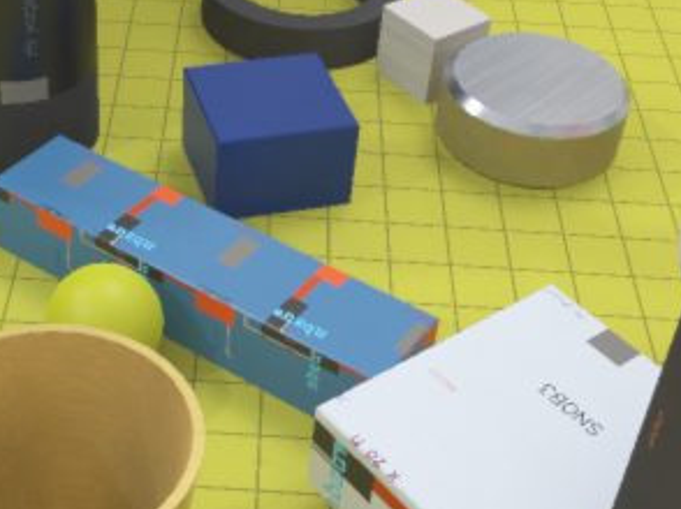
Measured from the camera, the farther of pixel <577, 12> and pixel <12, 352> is pixel <577, 12>.
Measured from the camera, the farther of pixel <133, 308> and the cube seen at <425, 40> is the cube seen at <425, 40>.
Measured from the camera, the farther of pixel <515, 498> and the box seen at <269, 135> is the box seen at <269, 135>.
